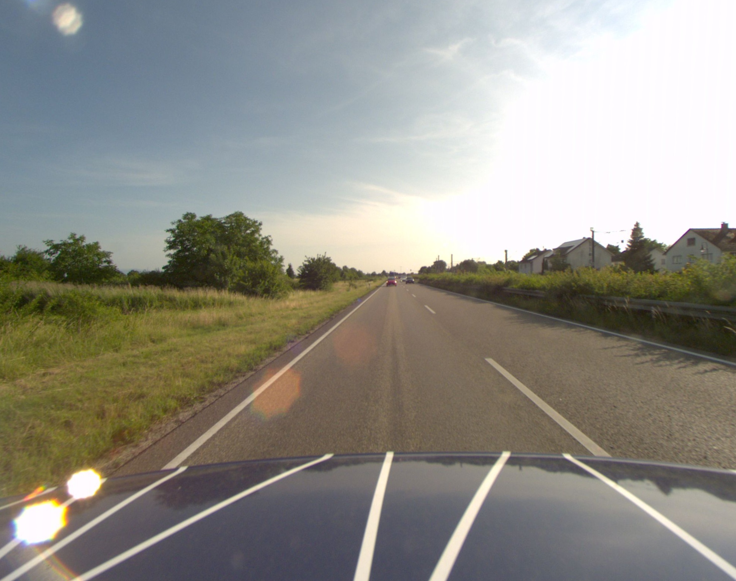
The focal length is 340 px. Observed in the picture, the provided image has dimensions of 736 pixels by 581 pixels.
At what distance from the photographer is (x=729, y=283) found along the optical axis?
7.37 m

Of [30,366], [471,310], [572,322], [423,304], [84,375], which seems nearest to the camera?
[84,375]

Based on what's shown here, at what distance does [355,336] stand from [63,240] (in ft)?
142

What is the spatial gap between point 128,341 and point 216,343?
278 centimetres

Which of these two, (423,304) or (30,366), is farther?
(423,304)

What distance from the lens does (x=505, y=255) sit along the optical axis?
69.0m

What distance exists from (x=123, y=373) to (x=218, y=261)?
28.5 metres

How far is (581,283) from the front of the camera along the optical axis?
1155cm

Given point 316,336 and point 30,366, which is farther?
point 316,336

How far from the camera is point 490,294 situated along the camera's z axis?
70.6 feet

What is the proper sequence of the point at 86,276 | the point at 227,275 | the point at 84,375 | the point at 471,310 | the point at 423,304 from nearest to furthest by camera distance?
the point at 84,375 < the point at 471,310 < the point at 423,304 < the point at 227,275 < the point at 86,276

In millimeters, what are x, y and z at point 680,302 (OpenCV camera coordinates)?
(7129, 287, 7366)

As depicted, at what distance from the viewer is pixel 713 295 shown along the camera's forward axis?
7.26m

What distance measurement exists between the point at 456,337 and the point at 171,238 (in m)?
39.5

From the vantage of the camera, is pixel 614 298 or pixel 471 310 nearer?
pixel 614 298

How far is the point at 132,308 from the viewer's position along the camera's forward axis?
67.5 ft

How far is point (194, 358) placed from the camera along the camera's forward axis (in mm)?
7449

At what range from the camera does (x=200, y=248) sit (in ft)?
122

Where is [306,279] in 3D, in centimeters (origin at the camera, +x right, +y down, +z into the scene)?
(-869, -168, 5053)

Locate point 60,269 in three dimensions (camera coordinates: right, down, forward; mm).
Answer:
(-32188, -2303, 38504)

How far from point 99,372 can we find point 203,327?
24.0 ft

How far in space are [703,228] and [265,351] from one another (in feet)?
243

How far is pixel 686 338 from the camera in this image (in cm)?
659
